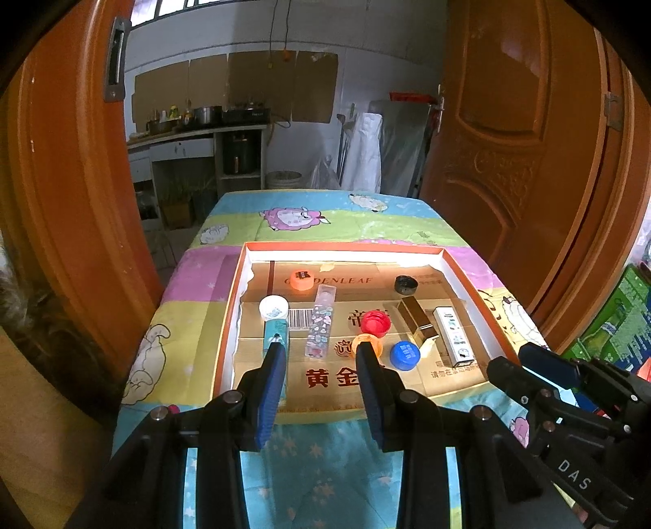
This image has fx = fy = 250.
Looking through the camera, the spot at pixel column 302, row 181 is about 1835 mm away.
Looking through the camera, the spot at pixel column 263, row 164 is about 1547 mm away.
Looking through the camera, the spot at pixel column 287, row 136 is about 1788 mm away.
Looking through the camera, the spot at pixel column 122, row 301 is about 199 mm away.
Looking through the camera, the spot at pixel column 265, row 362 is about 103 mm away.
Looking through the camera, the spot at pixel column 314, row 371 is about 222 mm away.
